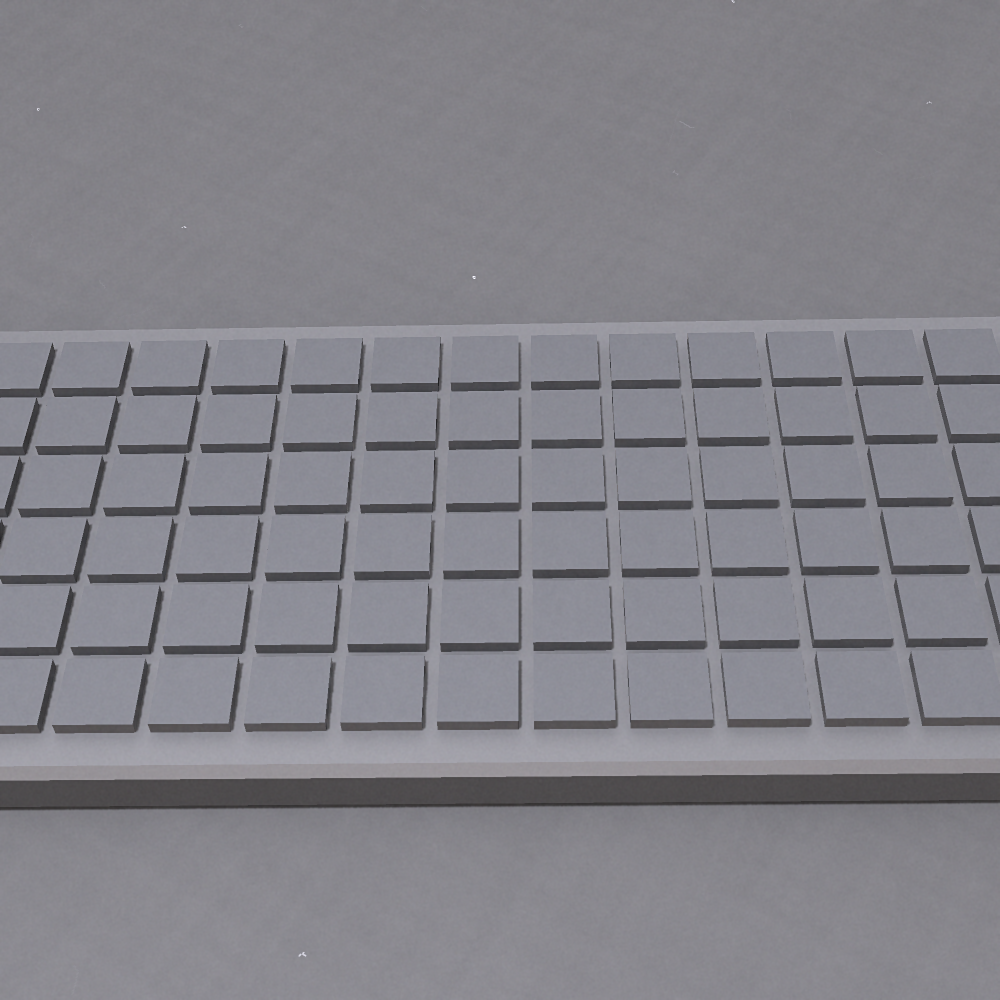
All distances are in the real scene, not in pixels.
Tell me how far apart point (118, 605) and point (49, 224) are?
0.517ft

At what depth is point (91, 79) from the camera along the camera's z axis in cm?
48.7

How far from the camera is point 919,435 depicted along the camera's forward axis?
35.4 cm

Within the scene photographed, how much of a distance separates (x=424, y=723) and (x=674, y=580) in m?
0.061

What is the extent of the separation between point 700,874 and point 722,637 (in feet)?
0.156

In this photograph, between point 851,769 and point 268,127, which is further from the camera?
point 268,127

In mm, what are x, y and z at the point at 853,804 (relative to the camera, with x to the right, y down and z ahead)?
(70, 61, 310)

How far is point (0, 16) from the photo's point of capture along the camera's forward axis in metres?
0.513

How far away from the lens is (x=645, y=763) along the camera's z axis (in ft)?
0.991

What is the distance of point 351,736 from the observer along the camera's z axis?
1.010 feet

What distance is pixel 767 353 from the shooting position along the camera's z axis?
0.376 m

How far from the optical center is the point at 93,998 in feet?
0.945

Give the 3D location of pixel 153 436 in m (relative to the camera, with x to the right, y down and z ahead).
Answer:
(-0.080, -0.015, 0.360)

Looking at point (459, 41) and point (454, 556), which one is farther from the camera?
point (459, 41)

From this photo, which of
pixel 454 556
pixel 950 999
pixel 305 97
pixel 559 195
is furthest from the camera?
pixel 305 97

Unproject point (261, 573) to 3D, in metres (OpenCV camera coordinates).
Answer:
(-0.051, 0.016, 0.336)

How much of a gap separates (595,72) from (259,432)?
7.45 inches

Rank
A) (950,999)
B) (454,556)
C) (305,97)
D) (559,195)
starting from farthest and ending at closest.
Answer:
(305,97)
(559,195)
(454,556)
(950,999)

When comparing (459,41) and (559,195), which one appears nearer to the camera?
(559,195)

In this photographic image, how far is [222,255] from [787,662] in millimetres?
203

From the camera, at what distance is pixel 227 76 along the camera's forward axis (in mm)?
486

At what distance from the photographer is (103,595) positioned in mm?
329

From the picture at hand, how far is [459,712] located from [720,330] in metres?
0.128
